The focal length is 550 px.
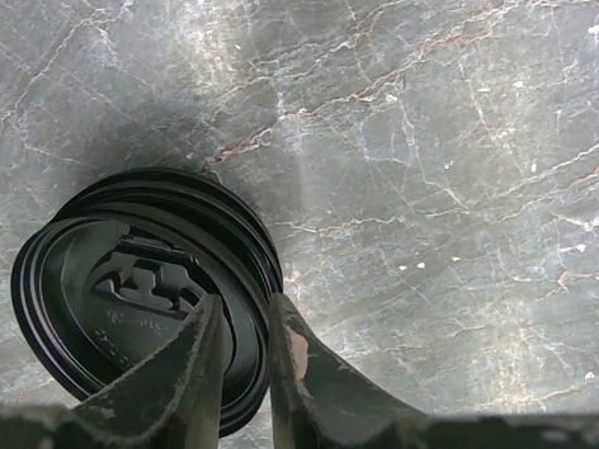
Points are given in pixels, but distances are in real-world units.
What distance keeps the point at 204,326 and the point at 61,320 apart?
9.9cm

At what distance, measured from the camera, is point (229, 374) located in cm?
17.8

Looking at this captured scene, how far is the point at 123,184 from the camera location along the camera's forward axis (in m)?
0.181

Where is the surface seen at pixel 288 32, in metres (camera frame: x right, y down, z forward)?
(-0.004, -0.062, 0.179)

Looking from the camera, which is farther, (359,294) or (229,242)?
(359,294)

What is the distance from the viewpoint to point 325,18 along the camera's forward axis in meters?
0.176

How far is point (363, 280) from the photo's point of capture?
232 mm

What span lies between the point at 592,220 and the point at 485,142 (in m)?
0.055

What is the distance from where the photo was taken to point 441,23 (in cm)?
17.8

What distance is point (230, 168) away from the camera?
20.4 cm

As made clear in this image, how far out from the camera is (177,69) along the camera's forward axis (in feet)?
0.604

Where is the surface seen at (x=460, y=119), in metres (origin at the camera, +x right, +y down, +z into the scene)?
(0.055, -0.036, 0.195)

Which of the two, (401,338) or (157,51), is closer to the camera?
(157,51)

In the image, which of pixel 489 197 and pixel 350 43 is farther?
pixel 489 197

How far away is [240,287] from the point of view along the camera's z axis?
0.169 metres

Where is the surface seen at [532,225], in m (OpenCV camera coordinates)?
(0.088, 0.000, 0.218)

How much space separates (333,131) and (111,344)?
11.1 centimetres

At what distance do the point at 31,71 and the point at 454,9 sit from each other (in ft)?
0.466

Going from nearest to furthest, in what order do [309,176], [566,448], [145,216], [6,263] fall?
[566,448]
[145,216]
[309,176]
[6,263]

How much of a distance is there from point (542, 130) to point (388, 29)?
0.214 ft

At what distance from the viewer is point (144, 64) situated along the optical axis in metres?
0.183

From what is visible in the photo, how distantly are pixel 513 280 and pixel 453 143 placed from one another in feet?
0.227

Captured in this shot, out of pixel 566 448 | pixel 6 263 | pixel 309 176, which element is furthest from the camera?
pixel 6 263
